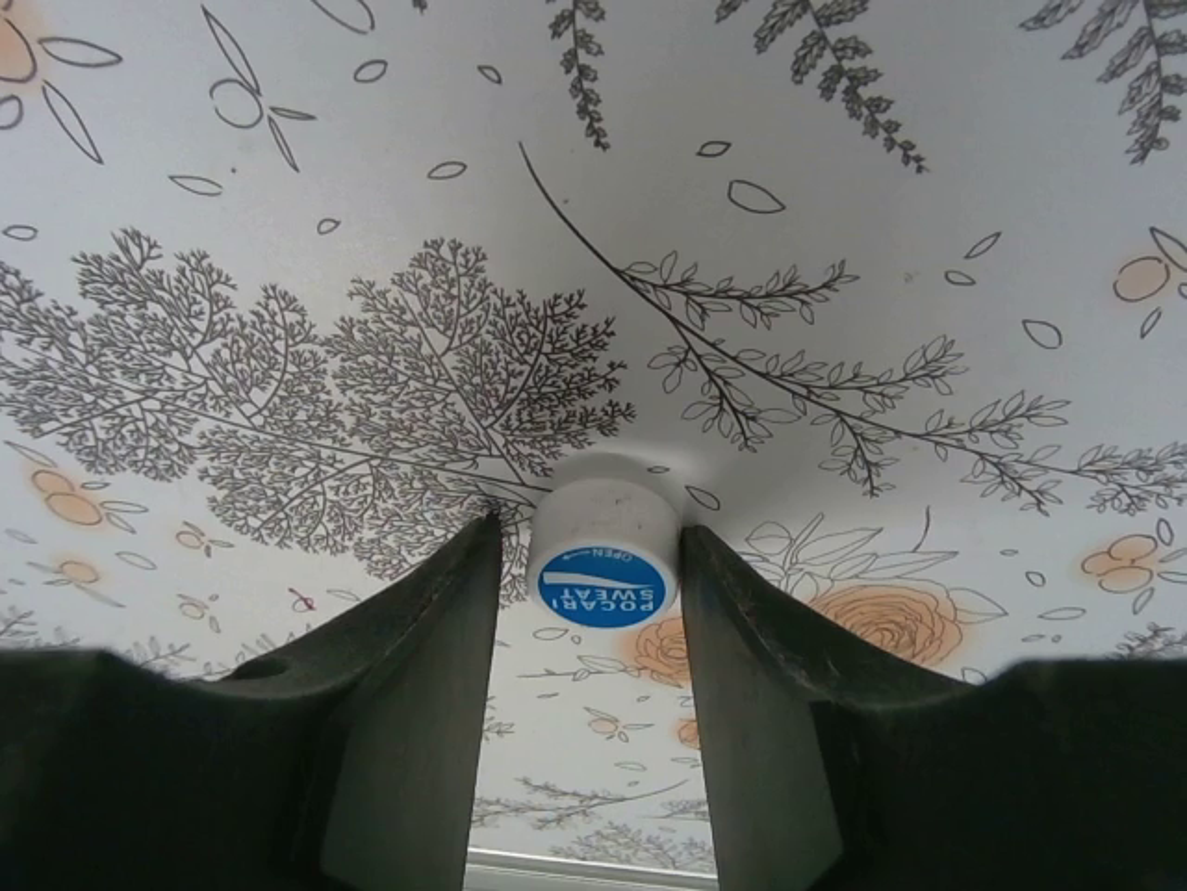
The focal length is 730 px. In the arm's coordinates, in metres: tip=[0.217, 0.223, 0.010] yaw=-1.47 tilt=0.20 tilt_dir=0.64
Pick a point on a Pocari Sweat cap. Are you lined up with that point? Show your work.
Pocari Sweat cap: pixel (601, 557)
Going straight down, the gripper lands at: (588, 536)
Error right in the image ≈ 0.004 m
Error up in the image ≈ 0.009 m, ignoring height (the point only appears below the landing spot because of the viewpoint)
Image right, in the arm's axes = (cos(yaw), sin(yaw)) = (cos(-1.47), sin(-1.47)) = (0.101, -0.995)
Image up, in the arm's axes = (-sin(yaw), cos(yaw)) = (0.995, 0.101)
Move = error right * image right + error up * image up = 0.004 * (0.101, -0.995) + 0.009 * (0.995, 0.101) = (0.009, -0.003) m
Target = tip + move = (0.217, 0.223) + (0.009, -0.003) = (0.226, 0.220) m
Length of the move = sqrt(0.009^2 + (-0.003)^2) = 0.009 m
Lined up (within 0.02 m)? 0.009 < 0.02, so yes
